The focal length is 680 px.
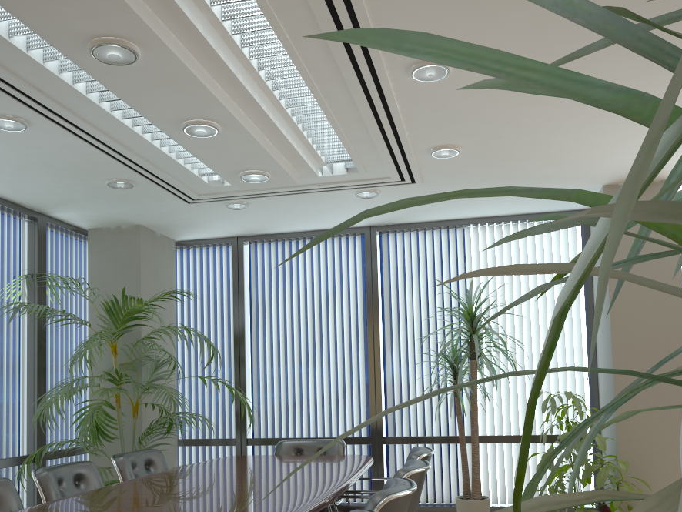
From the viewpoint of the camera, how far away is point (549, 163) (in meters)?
5.53

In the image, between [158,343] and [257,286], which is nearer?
[158,343]

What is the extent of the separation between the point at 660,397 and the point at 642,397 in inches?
5.8

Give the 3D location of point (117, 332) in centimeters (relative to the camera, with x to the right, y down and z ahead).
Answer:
(-191, 65, 574)

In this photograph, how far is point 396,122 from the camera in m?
4.57

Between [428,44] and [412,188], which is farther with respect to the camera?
[412,188]

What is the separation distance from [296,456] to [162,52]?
3.48 meters

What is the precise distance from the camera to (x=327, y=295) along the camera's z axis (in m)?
7.54

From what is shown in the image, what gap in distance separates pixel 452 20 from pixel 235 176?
2148 mm

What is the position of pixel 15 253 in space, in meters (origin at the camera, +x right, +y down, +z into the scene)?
(-3.02, -0.02, 6.33)

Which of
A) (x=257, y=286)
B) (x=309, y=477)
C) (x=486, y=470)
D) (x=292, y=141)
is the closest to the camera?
(x=309, y=477)

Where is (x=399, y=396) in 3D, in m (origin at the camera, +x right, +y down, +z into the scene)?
(0.63, 1.49, 7.10)

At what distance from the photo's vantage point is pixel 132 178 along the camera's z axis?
5.59 meters

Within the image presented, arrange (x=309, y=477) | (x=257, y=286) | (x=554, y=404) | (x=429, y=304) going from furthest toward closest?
1. (x=257, y=286)
2. (x=429, y=304)
3. (x=554, y=404)
4. (x=309, y=477)

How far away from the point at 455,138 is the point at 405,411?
328 centimetres

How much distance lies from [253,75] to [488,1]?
132 centimetres

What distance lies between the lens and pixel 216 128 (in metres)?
4.06

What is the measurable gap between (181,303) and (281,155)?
142 inches

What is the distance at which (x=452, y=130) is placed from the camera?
4.78 meters

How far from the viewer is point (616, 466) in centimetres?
566

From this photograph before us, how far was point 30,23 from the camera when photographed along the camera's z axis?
9.71 feet

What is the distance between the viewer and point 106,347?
22.6 feet

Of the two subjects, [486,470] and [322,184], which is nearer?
[322,184]
